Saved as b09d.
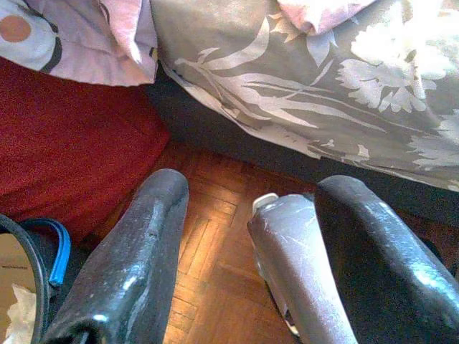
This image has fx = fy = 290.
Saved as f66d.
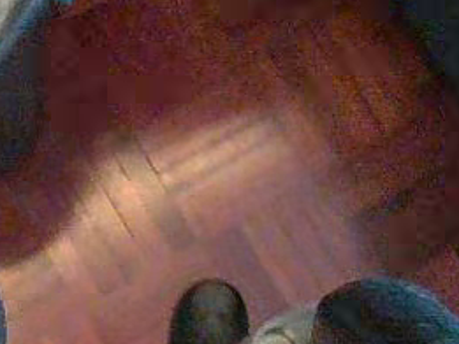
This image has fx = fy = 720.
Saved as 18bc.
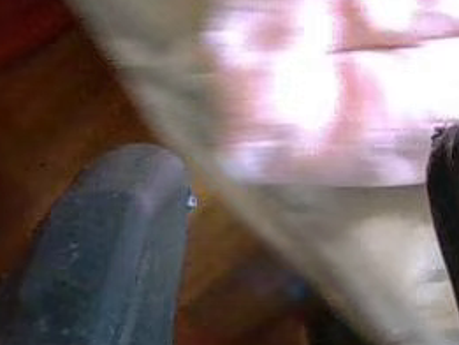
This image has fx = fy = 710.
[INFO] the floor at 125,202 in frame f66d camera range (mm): 663
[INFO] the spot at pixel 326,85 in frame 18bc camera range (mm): 253
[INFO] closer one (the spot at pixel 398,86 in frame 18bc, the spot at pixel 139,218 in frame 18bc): spot at pixel 139,218 in frame 18bc
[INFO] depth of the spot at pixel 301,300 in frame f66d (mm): 665
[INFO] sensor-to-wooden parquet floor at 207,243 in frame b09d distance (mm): 630
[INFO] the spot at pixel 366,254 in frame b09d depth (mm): 68
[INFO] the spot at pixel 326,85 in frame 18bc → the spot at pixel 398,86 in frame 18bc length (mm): 26
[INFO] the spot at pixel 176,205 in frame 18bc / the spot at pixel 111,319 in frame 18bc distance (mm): 26
